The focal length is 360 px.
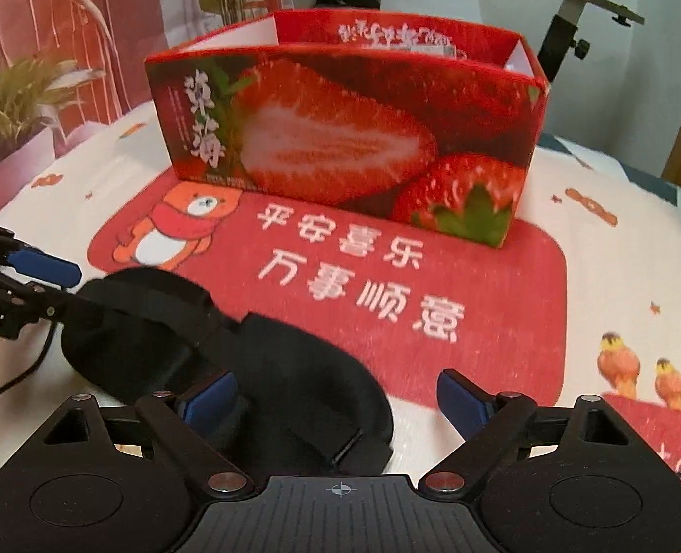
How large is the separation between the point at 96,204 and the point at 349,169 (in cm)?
26.8

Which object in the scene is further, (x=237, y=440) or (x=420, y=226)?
(x=420, y=226)

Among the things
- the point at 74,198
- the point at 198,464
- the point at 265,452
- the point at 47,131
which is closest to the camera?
the point at 198,464

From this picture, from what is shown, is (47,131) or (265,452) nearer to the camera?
(265,452)

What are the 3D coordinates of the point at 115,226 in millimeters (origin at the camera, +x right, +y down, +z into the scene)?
(-205, -47, 292)

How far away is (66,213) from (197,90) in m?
0.210

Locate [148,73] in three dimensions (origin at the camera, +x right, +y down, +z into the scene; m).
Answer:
(-0.161, -0.173, 0.249)

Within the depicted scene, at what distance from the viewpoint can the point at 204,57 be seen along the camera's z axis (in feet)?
0.739

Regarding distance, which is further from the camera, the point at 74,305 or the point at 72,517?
the point at 74,305

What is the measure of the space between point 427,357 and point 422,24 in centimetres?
35.6

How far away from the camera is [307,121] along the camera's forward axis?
239 mm

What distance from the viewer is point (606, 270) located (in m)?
0.237

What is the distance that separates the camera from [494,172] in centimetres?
21.4

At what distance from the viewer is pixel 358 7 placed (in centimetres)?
77.7

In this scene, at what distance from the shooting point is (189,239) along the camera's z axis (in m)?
0.274

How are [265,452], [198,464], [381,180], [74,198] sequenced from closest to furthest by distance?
[198,464] < [265,452] < [381,180] < [74,198]

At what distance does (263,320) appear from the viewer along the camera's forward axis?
201 millimetres

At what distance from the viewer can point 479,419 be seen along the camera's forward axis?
0.324ft

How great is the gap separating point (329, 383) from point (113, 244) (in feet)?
0.750

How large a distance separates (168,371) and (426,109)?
0.692ft

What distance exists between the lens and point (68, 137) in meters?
0.422

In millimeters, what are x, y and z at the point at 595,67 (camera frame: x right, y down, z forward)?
(774, -642, 791)

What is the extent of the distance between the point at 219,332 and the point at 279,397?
52 millimetres
